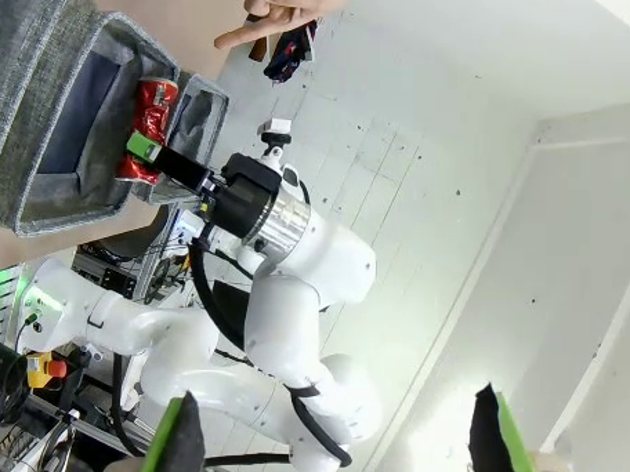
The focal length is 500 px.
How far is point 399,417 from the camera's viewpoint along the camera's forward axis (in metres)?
3.98

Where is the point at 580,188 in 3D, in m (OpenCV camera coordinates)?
(1.679, -0.325, 2.865)

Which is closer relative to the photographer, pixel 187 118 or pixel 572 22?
pixel 187 118

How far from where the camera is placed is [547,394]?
7.568 feet

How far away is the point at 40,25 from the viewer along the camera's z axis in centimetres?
29.1

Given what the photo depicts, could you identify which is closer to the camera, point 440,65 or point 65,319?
point 65,319

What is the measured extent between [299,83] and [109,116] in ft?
10.95

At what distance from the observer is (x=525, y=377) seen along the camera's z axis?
257.7 centimetres

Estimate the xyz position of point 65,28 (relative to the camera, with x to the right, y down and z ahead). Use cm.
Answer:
(-20.7, -17.8, 36.0)

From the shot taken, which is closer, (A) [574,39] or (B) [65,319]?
(B) [65,319]

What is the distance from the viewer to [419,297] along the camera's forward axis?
3921 mm

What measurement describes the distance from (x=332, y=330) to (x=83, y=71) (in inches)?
139.96

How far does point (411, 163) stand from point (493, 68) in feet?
3.27

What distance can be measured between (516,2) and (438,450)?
9.191ft

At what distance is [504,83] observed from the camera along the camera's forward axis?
3.46 metres

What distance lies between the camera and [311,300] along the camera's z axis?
618 millimetres

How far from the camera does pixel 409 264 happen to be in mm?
3907

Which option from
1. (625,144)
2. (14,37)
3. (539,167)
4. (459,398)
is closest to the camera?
(14,37)

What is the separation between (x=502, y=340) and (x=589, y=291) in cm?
81.0

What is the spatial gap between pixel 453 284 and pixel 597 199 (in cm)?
153.6

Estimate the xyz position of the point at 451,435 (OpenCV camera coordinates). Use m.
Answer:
(0.909, 1.308, 3.052)

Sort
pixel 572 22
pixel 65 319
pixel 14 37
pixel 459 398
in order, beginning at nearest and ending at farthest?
1. pixel 14 37
2. pixel 65 319
3. pixel 572 22
4. pixel 459 398

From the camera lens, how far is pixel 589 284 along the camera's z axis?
238.6 cm
